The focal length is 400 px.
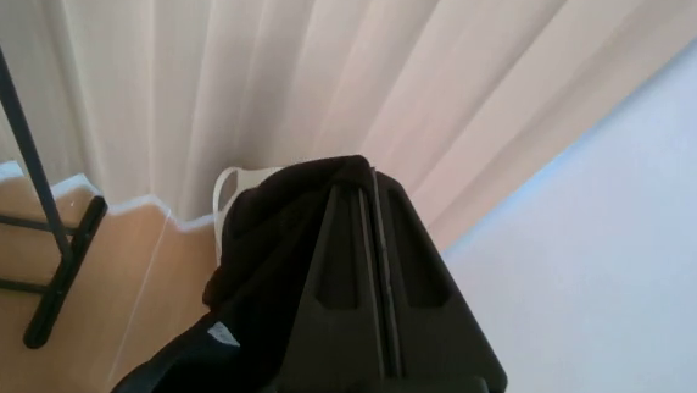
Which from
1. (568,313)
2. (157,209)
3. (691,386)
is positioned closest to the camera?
(691,386)

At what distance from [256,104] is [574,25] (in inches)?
24.00

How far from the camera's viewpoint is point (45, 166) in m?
1.00

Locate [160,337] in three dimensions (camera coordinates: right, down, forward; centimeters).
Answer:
(-46.9, 35.1, 96.7)

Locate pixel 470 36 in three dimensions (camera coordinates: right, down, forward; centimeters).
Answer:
(21.2, -27.8, 69.6)

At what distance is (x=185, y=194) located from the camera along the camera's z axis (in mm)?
1051

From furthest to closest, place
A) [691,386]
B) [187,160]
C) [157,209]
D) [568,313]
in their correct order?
[157,209] > [187,160] > [568,313] > [691,386]

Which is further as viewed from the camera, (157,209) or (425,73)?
(157,209)

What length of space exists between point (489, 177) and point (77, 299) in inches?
41.60

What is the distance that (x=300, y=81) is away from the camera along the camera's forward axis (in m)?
0.77

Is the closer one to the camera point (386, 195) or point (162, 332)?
point (386, 195)

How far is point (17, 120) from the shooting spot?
0.60 meters

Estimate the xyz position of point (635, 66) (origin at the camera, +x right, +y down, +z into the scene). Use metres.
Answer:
(0.512, -0.232, 0.720)

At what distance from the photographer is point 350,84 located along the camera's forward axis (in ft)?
2.62

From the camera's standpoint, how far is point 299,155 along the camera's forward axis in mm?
962

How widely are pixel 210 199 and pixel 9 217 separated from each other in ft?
1.65

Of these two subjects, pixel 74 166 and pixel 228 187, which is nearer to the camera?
pixel 228 187

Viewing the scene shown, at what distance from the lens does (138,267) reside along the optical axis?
104.6 centimetres

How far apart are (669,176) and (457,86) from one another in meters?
0.39

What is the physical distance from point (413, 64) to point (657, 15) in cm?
39.7

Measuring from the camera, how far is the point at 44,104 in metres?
0.87

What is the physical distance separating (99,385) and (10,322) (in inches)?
9.87

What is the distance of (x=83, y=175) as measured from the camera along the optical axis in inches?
43.62
